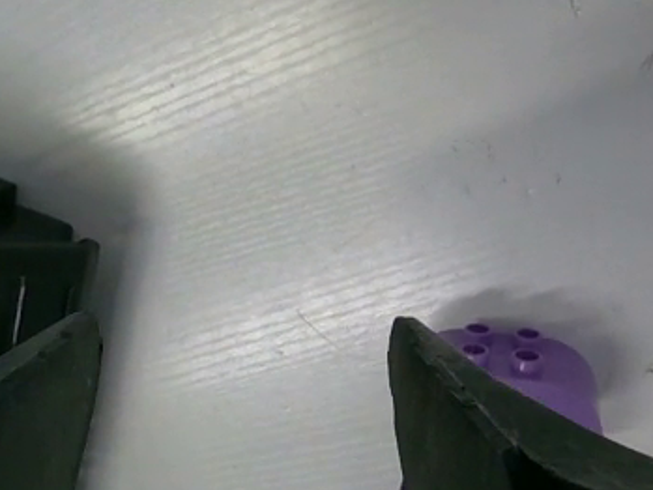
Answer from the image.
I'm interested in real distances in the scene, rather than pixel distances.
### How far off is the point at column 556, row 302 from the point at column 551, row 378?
2.9 cm

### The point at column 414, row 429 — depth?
12.0 cm

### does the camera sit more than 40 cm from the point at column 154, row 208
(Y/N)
N

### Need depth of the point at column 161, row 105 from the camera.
26.3 cm

